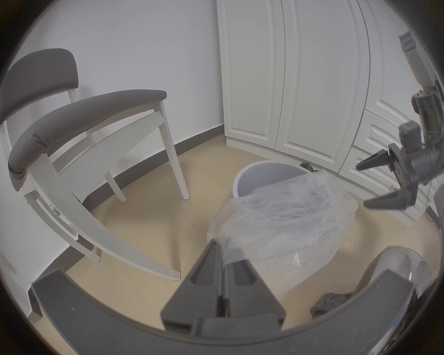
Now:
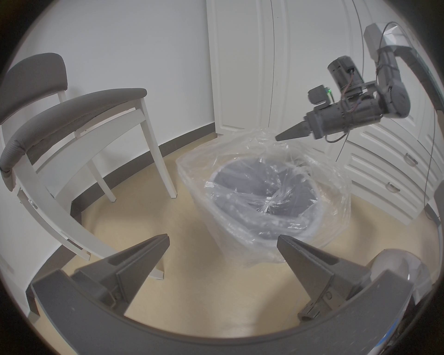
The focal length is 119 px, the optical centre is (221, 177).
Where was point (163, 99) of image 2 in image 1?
[174, 101]
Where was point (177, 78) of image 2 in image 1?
[188, 80]
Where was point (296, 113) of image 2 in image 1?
[305, 119]
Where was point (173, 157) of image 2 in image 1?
[183, 159]
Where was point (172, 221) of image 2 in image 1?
[186, 222]
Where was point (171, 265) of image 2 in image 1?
[187, 265]
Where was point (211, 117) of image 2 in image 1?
[220, 120]
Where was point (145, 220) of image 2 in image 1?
[159, 221]
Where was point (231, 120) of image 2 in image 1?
[241, 123]
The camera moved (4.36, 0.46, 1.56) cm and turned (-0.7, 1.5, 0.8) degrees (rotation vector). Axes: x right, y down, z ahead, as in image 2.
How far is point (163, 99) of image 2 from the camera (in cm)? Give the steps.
Same point in image 1: (174, 101)
Lens distortion: too large to triangulate
Depth ≈ 64.0 cm
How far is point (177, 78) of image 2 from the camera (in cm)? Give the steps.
Same point in image 1: (188, 80)
Lens distortion: too large to triangulate
Depth ≈ 63.7 cm
